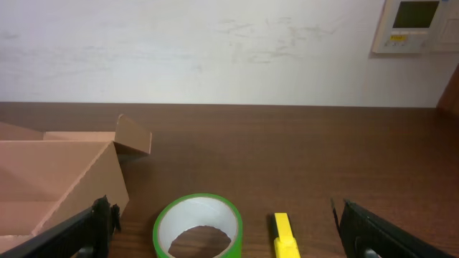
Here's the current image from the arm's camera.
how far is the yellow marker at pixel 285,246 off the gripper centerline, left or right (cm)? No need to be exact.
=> It's 6 cm right.
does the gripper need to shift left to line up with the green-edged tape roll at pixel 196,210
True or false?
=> True
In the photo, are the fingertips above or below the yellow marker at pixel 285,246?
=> In the photo, the fingertips are above the yellow marker at pixel 285,246.
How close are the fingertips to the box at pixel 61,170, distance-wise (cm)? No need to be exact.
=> The gap is 30 cm.
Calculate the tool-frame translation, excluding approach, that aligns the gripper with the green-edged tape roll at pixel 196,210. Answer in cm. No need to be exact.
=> The gripper should go 4 cm left and 13 cm down.
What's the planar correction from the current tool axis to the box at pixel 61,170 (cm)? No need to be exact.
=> To line the gripper up with the box at pixel 61,170 in its own frame, it should move 22 cm left and 10 cm down.
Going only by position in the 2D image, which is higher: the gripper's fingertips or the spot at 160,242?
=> The gripper's fingertips are higher in the 2D image.
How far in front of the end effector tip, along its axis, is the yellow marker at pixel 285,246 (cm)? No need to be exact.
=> Looks like 10 cm.
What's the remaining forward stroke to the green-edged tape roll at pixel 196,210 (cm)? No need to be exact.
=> Roughly 14 cm.
